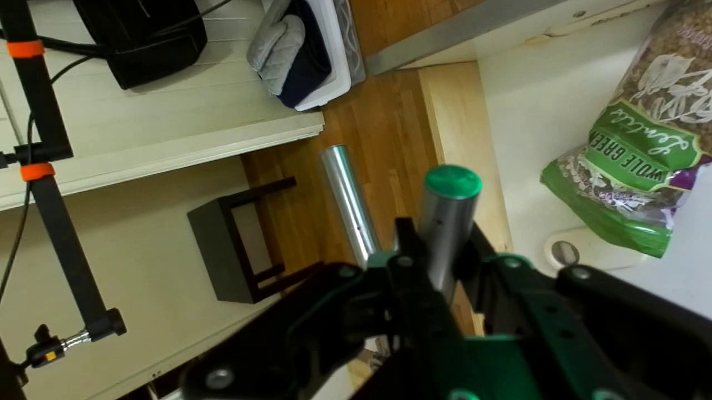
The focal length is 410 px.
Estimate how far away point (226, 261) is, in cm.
220.6
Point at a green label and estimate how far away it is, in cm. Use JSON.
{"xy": [641, 149], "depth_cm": 34.4}
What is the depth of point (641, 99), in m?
0.35
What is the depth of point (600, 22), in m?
0.38
